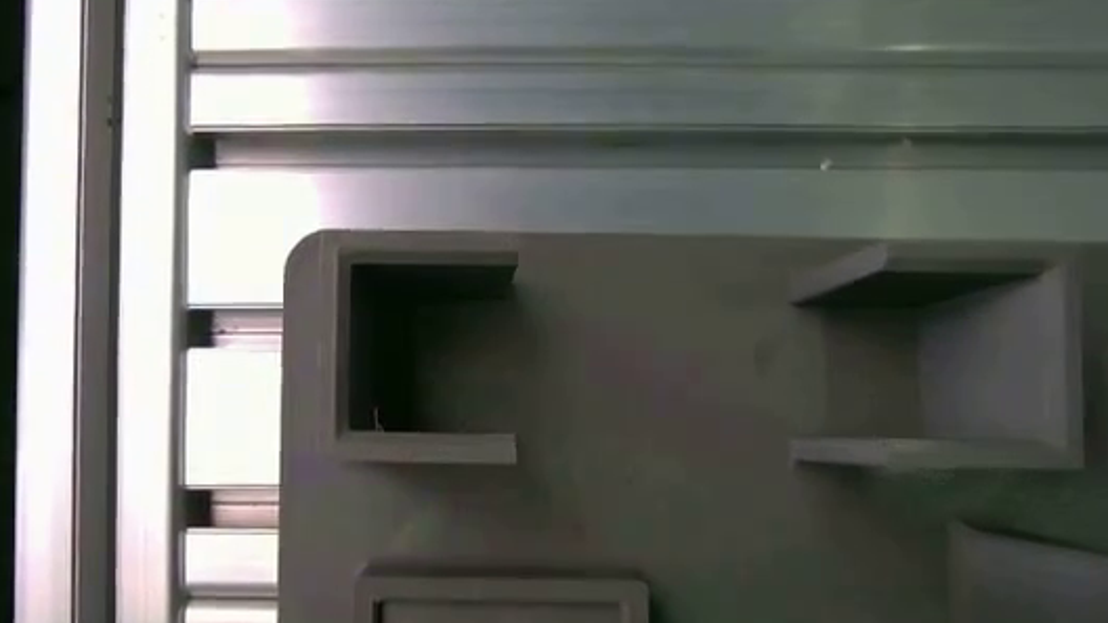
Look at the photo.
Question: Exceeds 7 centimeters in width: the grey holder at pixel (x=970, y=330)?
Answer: No

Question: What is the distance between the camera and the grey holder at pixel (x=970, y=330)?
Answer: 16 centimeters

